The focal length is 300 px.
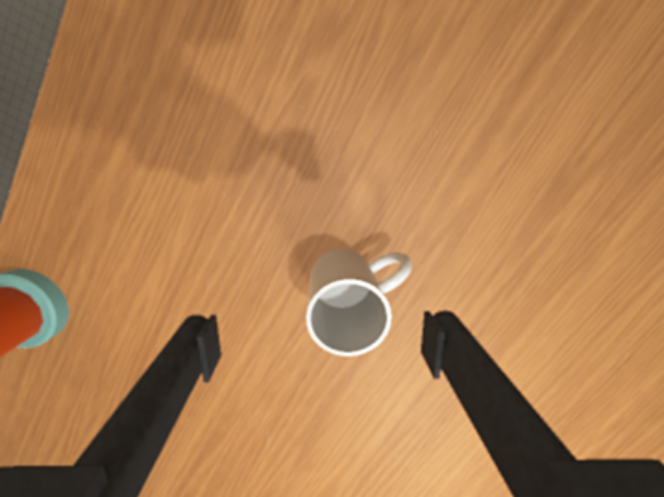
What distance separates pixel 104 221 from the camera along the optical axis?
0.303 meters

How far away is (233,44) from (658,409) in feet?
2.117

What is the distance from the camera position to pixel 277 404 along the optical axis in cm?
38.0

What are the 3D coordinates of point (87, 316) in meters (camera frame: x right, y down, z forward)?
(-0.286, 0.079, 0.334)

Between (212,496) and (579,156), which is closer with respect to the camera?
(579,156)

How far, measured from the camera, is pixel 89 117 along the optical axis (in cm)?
27.2

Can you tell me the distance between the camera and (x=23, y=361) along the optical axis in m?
0.349

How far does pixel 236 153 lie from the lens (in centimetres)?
28.8

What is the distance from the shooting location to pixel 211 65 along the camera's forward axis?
0.264 meters

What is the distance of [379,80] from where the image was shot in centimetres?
27.5

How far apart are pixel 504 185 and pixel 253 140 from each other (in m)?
0.259

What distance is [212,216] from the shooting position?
306mm

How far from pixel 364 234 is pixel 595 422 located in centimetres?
38.7

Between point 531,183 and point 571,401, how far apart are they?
0.931ft

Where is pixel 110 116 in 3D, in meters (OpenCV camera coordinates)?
(-0.219, -0.131, 0.272)

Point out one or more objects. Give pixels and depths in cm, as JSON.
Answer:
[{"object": "mug", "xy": [352, 305], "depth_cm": 33.9}]

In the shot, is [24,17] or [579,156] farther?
[24,17]

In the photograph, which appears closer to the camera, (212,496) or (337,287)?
(337,287)
